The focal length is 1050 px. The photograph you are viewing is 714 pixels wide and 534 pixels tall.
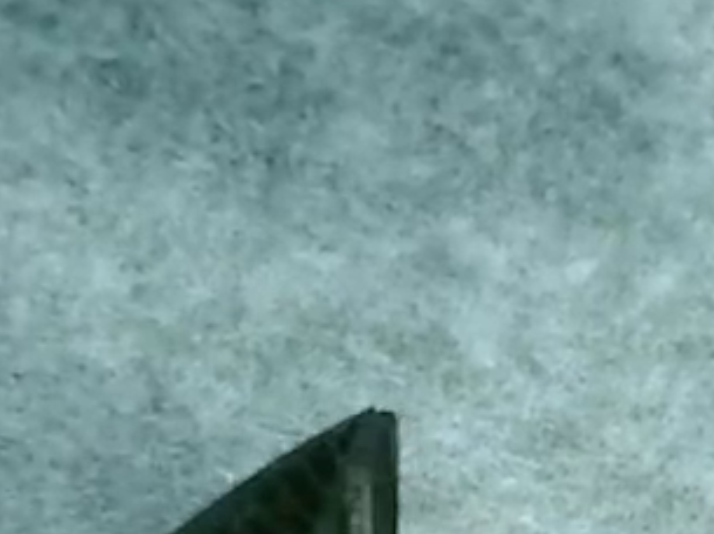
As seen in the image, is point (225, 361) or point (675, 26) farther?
point (225, 361)

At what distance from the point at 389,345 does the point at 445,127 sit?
0.033 meters

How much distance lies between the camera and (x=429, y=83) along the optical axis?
0.140 metres

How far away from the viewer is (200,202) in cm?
14.9

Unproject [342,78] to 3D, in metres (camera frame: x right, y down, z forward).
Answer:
(-0.002, -0.025, 0.141)

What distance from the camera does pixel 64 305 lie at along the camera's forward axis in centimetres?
15.6

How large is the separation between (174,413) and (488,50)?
7.1cm

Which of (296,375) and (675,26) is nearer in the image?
(675,26)

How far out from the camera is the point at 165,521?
0.549ft

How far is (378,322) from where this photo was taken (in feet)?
0.500

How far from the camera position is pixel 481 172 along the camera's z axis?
14.3cm

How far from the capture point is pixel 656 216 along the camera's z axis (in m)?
0.143

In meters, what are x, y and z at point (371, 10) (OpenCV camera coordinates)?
(0.002, -0.033, 0.137)

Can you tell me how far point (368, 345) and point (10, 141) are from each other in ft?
0.184

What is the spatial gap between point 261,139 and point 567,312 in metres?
0.049

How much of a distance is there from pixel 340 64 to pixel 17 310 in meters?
0.059

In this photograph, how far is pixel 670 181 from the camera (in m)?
0.141

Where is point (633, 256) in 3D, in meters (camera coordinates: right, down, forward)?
(0.039, -0.001, 0.145)

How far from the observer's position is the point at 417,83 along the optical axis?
14.0cm
